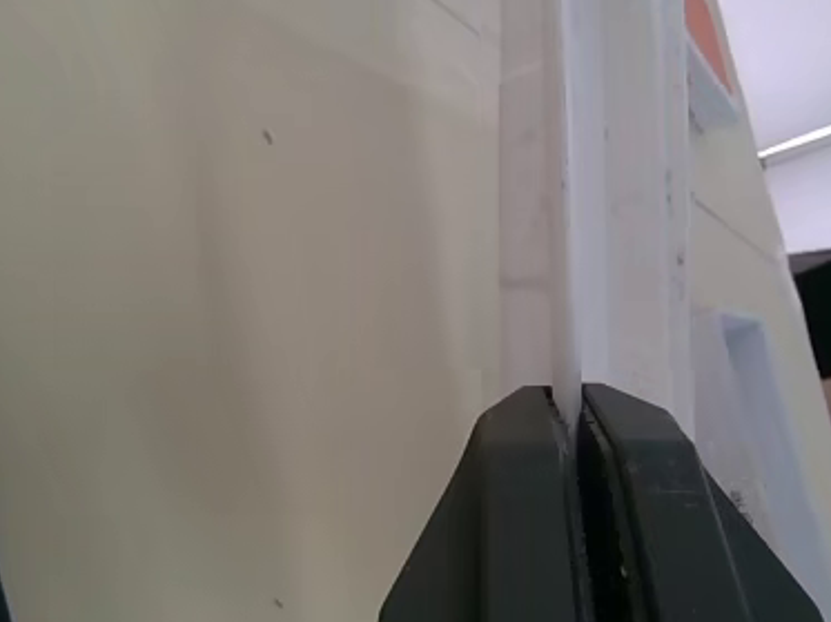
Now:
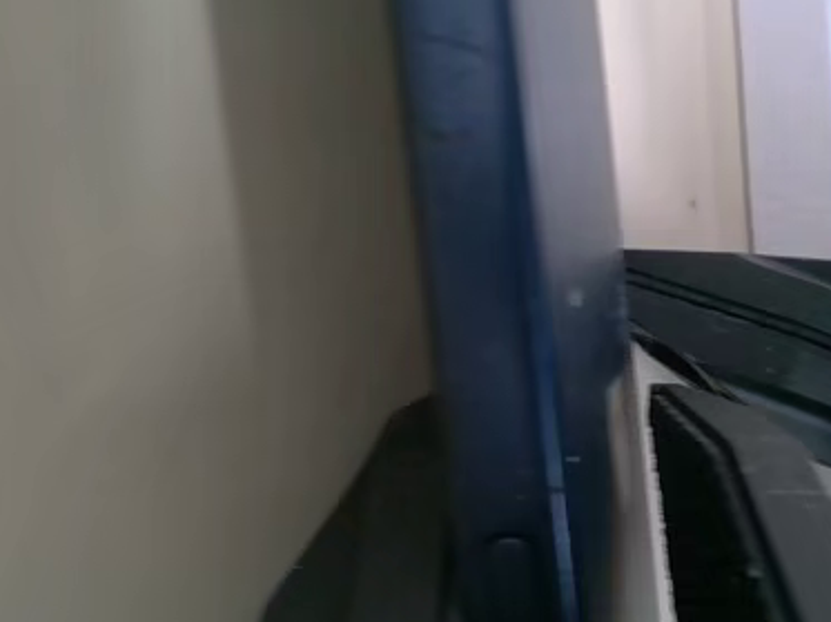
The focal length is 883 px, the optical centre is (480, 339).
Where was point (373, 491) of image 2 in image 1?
on the gripper
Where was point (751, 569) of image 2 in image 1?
on the gripper
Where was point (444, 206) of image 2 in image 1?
moved
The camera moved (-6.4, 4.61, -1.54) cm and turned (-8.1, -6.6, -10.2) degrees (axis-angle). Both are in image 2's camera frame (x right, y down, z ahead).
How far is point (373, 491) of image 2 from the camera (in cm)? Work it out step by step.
In image 1: it moves with the camera, so can't triangulate
Depth ~ 7.8 cm
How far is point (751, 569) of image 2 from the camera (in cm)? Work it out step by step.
In image 1: it moves with the camera, so can't triangulate
Depth ~ 6.6 cm
